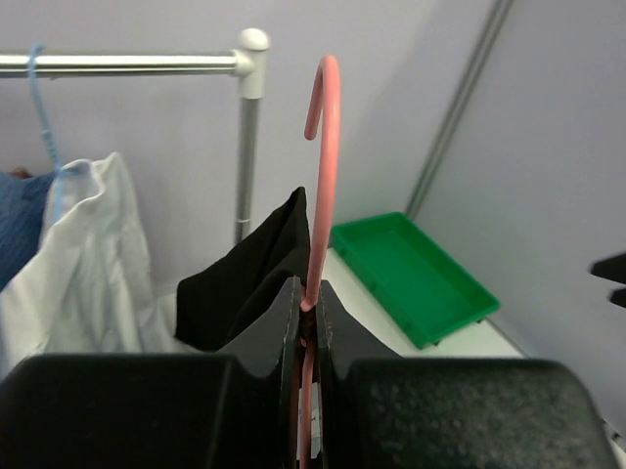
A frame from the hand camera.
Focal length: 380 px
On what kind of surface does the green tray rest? A flat white surface
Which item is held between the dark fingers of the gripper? A pink hanger is held between the fingers of the gripper.
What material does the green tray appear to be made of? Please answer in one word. Plastic
The blue shirt at (20,215) is less than 200 mm from camera, true? True or false? false
Say which is nearer to the lens: the rail at (117,64) or pixel (123,322). the rail at (117,64)
How far is the blue shirt at (20,215) located from the rail at (117,64) (millimeters)? about 164 mm
how far behind the white shirt at (87,243), depth-wise, is pixel (584,324) (millimeters)? about 437 mm
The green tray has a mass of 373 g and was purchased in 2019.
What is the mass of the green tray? The mass of the green tray is 373 g.
